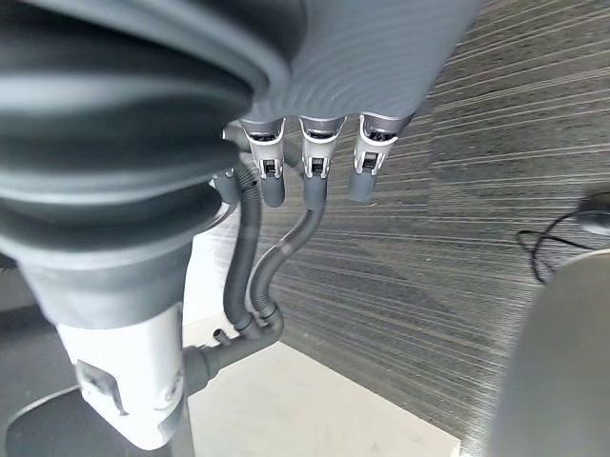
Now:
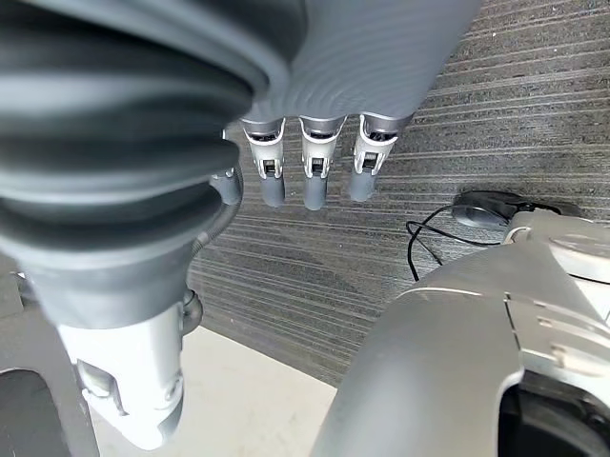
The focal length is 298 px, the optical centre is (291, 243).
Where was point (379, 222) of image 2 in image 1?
[477, 232]
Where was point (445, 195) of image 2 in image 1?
[567, 199]
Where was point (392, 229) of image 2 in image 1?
[494, 240]
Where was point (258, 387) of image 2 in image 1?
[334, 408]
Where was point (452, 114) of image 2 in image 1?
[572, 105]
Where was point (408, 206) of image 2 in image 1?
[516, 212]
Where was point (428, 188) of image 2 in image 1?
[543, 192]
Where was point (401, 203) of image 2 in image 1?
[507, 209]
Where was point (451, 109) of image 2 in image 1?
[570, 99]
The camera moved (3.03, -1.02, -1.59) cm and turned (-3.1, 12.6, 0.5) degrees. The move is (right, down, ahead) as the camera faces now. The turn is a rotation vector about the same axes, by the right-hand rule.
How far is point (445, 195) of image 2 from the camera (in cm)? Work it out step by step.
In image 1: (567, 199)
Lens distortion: small
Corrected for the turn = (567, 199) rotated by (3.1, -12.6, -0.5) degrees = (466, 189)
Disparity in x = 466 - 445 = 21 px
Pixels from centre = 466 - 291 = 175 px
Depth = (focal length * move right - pixels from centre * move ahead) / disparity = (298 * 3.03 - 175 * (-1.59)) / 21 = (902.94 - (-278.25)) / 21 = 1181.19 / 21 = 56.2 cm
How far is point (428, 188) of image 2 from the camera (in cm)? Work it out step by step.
In image 1: (543, 192)
Lens distortion: small
Corrected for the turn = (543, 192) rotated by (3.1, -12.6, -0.5) degrees = (448, 182)
Disparity in x = 448 - 428 = 20 px
Pixels from centre = 448 - 291 = 157 px
Depth = (focal length * move right - pixels from centre * move ahead) / disparity = (298 * 3.03 - 157 * (-1.59)) / 20 = (902.94 - (-249.63)) / 20 = 1152.57 / 20 = 57.6 cm
